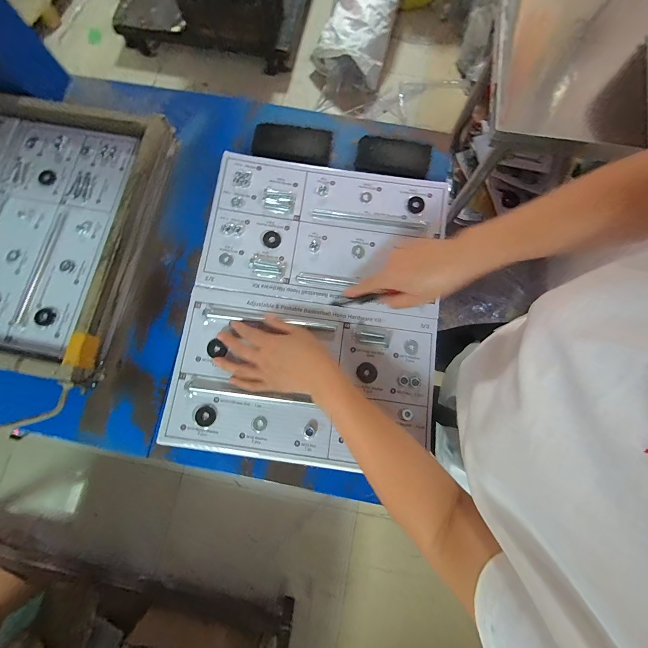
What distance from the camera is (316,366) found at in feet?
1.27

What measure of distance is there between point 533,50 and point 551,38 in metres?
0.07

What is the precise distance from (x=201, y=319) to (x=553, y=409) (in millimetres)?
454

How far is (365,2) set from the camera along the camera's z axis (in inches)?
64.21

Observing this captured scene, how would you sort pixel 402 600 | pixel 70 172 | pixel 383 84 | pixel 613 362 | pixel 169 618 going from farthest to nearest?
pixel 383 84, pixel 402 600, pixel 169 618, pixel 70 172, pixel 613 362

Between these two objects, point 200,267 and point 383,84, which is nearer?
point 200,267

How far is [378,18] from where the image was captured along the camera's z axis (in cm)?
168.2

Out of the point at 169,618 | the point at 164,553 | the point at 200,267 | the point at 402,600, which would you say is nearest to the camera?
the point at 200,267

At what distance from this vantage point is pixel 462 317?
1435mm

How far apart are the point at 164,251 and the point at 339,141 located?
1.260 ft

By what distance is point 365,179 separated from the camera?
499 mm

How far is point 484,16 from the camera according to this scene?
1.77 m

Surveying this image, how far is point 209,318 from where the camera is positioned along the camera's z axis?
1.501 ft

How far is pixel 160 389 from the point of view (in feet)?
1.54

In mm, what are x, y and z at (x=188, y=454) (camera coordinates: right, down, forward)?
(-206, 199, 429)

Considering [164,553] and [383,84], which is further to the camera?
[383,84]

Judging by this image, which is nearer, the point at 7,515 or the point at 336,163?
the point at 336,163

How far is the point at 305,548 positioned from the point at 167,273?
1475 mm

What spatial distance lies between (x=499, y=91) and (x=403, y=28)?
5.540 ft

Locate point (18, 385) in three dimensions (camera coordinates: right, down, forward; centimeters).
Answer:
(-54.7, 11.0, 50.6)

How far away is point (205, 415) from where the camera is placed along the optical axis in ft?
1.41

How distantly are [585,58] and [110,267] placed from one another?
1728mm

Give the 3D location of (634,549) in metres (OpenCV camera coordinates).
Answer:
(0.171, 0.124, 0.155)
